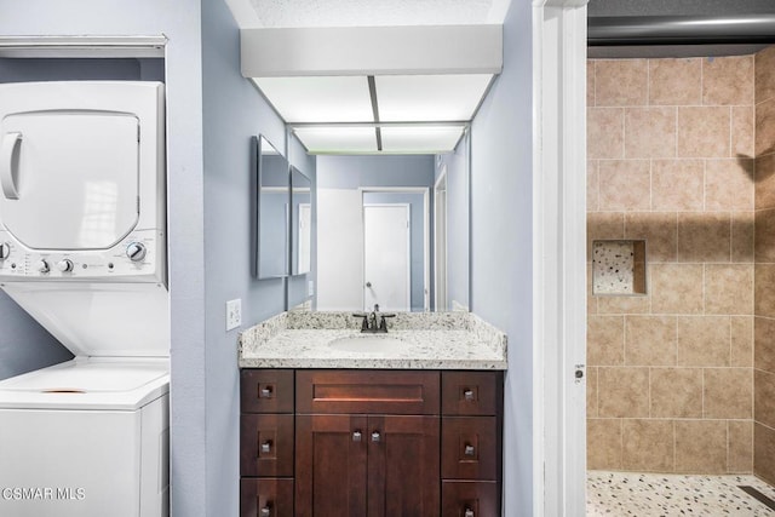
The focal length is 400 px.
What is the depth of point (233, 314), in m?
1.633
